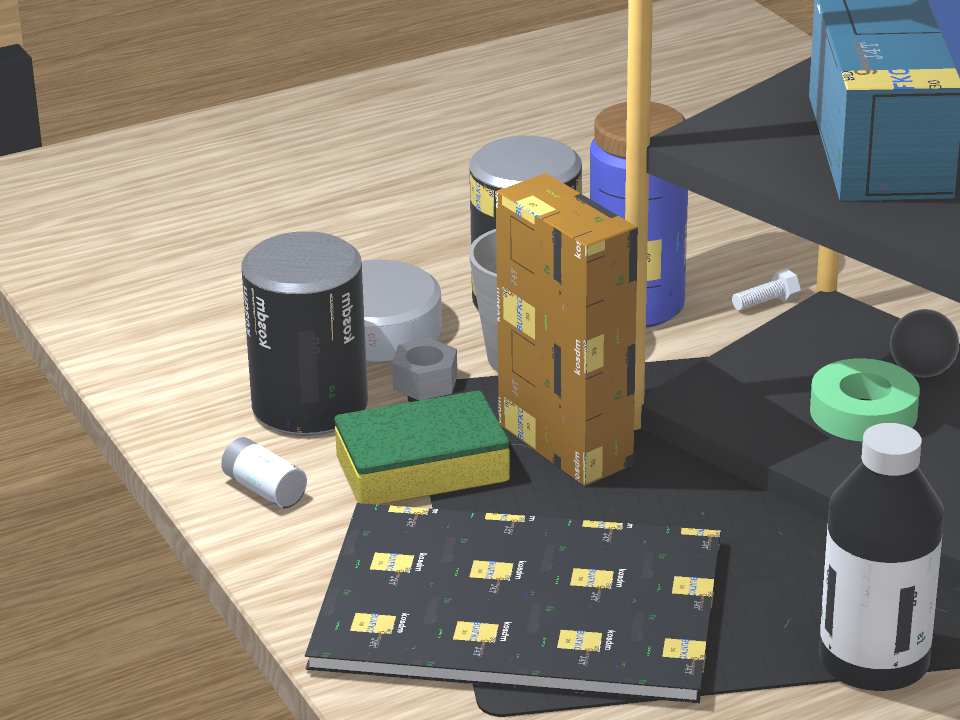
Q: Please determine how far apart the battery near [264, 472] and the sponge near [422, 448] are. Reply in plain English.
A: 0.10 meters or so.
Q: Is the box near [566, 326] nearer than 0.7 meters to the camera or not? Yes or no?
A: No
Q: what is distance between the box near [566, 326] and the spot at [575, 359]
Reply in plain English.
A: About 0.02 meters apart.
